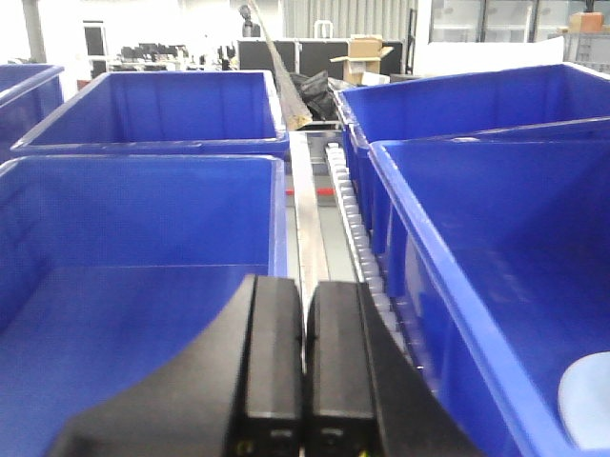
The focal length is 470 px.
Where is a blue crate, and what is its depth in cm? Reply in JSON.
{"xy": [159, 111], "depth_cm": 103.8}
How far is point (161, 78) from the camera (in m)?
1.017
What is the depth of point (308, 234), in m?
0.713
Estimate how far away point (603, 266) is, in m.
0.647
